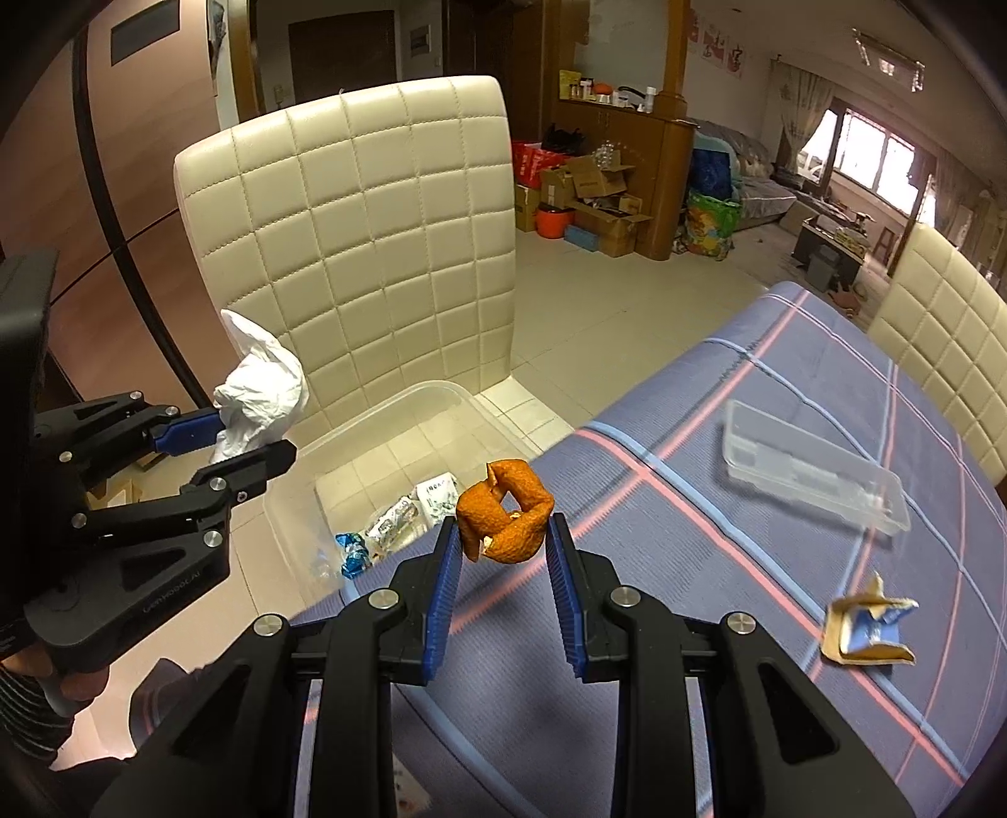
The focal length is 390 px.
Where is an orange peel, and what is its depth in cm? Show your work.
Position in the image: (491, 532)
Opposite edges: (455, 511), (551, 511)
Apparent span = 551 − 455 = 96 px
Actual span ≈ 3.0 cm
Depth = focal length × actual span / apparent span = 390 × 3.0 / 96 = 12.2 cm
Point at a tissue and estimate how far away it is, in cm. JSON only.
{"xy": [264, 396], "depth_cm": 13.9}
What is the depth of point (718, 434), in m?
0.224
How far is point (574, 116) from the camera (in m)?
1.732
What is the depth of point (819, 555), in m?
0.166
